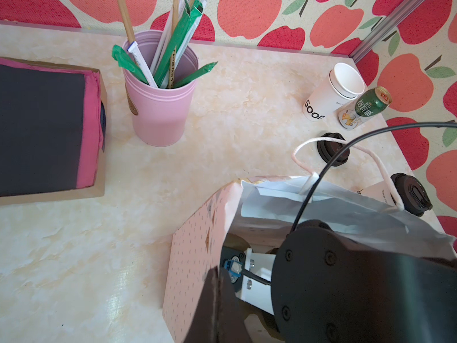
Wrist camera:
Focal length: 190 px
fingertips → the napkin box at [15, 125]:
0.38 metres.
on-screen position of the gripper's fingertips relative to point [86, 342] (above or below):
Above.
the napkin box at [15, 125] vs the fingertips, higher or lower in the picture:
Higher.
